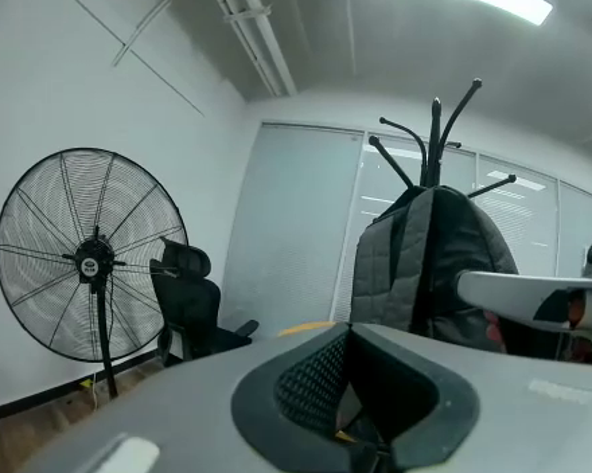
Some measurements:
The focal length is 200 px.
(1) camera to the rack at (436, 145) longer than camera to the backpack at (431, 258)? (yes/no)
Solution: Yes.
(2) closest to cam between the spot at (376, 179) and the spot at (164, 153)?
Solution: The spot at (164, 153).
(3) Estimate the camera's range to the spot at (324, 277). Use meters.
Solution: 1.67 m.
(4) Looking at this photo, would you say the spot at (413, 71) is nearer to the camera than the spot at (493, 290)? (yes/no)
Solution: No.
(5) What depth would a depth sensor at the camera report for the spot at (312, 202), in meters?
Solution: 1.75 m.
